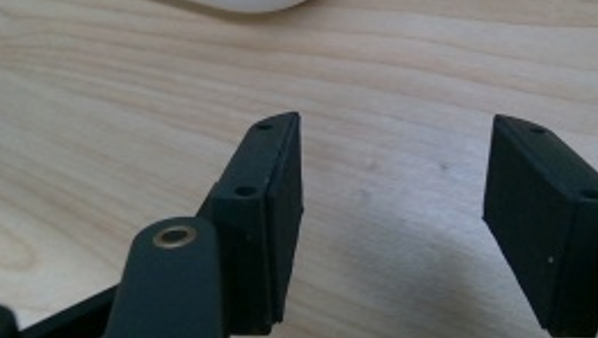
How far is it from pixel <186, 110> over to pixel <5, 81>?
1) 23 mm 2) 60 mm 3) 37 mm 4) 97 mm
Answer: 2)
If you measured straight from pixel <181, 183> to pixel <78, 42> with a ruler, what would you get?
1) 65 mm 2) 36 mm 3) 116 mm
Answer: 1)
How far is pixel <92, 279> from me, looking through this camera?
1) 272 mm 2) 133 mm 3) 93 mm 4) 191 mm
Answer: 2)
what is distance of pixel <186, 110> to the camera
1) 227 mm 2) 150 mm
Answer: 2)
How far is pixel <571, 51> from where the picture was taken?
1) 68 mm 2) 142 mm
Answer: 2)
From the camera, how far is pixel <78, 42>?
1) 166 mm 2) 80 mm 3) 38 mm
Answer: 1)
How far is it from pixel <62, 261> over to pixel <92, 279>?
1) 20 mm 2) 42 mm 3) 86 mm 4) 10 mm
Answer: 4)
In this photo, does pixel <62, 261> lie less than 300 mm from the point the shot was taken from?
1) No 2) Yes
Answer: 2)
